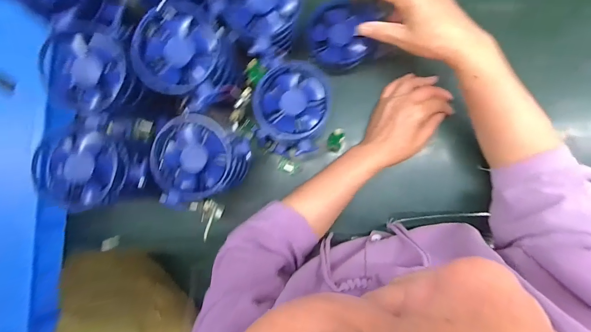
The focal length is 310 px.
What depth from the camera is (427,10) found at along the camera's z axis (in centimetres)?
32.5

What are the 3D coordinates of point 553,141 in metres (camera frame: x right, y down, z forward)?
(0.302, -0.028, 0.358)

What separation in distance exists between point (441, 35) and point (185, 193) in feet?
1.11

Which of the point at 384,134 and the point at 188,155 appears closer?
the point at 188,155

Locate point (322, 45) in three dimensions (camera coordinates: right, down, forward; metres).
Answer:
(0.038, -0.166, 0.420)

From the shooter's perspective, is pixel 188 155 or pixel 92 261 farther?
pixel 92 261

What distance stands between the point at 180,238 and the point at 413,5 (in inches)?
19.75

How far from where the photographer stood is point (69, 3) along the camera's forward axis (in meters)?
0.34

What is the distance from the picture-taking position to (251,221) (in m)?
0.41

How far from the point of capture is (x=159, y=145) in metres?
0.36

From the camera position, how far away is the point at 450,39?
329 millimetres

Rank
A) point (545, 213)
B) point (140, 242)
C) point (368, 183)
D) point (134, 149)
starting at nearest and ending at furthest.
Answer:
point (545, 213) → point (134, 149) → point (368, 183) → point (140, 242)

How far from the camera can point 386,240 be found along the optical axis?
37.5cm

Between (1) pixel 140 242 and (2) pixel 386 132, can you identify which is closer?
(2) pixel 386 132

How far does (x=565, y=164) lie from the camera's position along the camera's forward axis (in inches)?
13.49

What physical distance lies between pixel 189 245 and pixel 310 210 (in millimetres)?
284

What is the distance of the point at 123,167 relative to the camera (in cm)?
35.9

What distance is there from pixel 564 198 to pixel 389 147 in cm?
18.4

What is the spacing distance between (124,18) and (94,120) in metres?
0.13

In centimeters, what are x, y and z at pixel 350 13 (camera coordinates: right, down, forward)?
(7.5, -21.0, 42.0)

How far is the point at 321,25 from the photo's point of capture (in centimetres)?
41.9

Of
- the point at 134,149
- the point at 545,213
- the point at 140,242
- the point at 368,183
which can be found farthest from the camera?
the point at 140,242

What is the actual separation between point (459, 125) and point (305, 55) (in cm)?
27.1
